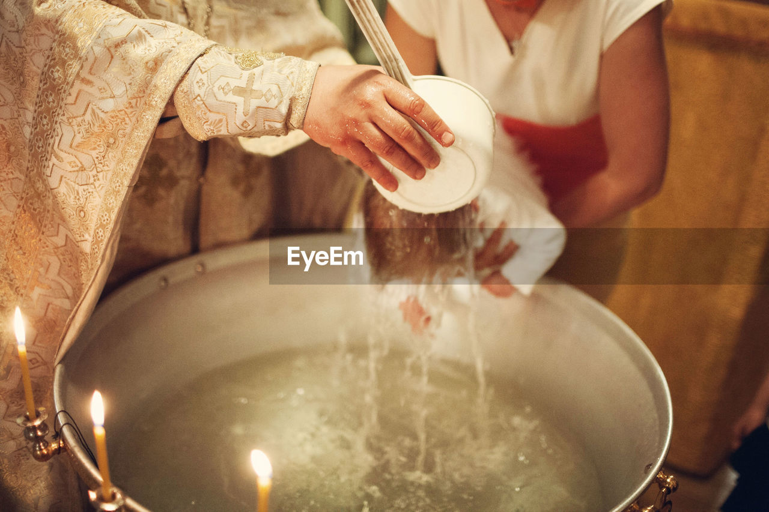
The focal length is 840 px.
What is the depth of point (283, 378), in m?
1.136
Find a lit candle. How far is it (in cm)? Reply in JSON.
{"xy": [24, 363], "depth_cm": 80.5}
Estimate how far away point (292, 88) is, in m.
0.786
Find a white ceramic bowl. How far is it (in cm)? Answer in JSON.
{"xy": [456, 156], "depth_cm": 78.7}
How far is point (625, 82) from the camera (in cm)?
95.3
